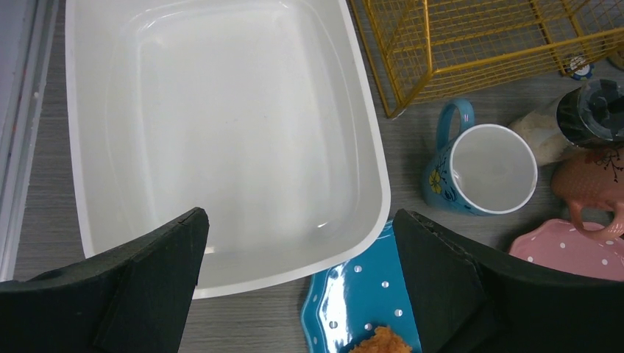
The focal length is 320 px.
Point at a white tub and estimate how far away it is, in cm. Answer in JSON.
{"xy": [224, 123], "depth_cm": 37.6}
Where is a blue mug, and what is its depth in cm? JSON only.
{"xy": [480, 176], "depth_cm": 34.3}
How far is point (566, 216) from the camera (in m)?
0.38
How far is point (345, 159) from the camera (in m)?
0.37
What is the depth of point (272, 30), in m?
0.40
